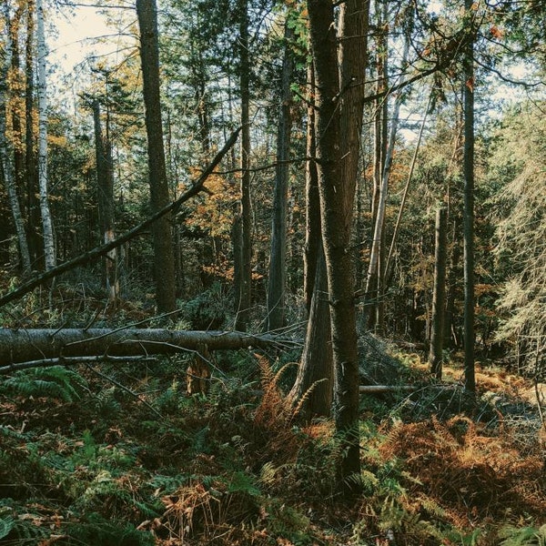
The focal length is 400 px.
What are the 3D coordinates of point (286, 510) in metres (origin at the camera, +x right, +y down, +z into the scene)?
(0.10, 1.72, 2.93)

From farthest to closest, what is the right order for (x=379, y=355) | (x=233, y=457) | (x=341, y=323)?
1. (x=379, y=355)
2. (x=233, y=457)
3. (x=341, y=323)

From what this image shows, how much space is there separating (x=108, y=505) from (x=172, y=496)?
0.42 m

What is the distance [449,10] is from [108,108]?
16826mm

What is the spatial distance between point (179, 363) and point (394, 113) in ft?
28.5

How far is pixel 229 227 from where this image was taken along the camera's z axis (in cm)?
1936

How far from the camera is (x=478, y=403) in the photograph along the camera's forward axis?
7.64 m

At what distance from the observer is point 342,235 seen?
2916 millimetres

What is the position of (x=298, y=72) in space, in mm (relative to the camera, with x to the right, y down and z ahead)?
(689, -5334, 10727)

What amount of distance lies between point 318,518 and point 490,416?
221 inches

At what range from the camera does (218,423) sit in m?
4.45

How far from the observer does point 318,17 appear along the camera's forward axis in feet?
8.57

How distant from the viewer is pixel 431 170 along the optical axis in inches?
659

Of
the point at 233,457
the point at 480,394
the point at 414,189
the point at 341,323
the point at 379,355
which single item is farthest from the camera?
the point at 414,189

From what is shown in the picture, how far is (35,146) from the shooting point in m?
18.8

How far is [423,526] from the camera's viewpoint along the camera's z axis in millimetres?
2941

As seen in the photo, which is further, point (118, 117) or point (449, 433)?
point (118, 117)

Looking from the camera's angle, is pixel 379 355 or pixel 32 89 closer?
pixel 379 355

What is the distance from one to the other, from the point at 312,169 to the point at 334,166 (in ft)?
10.2

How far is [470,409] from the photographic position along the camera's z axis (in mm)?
7070

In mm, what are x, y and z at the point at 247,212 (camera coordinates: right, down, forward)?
(-768, -1791, 11945)

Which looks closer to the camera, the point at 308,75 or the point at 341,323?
the point at 341,323

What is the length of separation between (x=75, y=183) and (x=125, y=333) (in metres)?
25.3
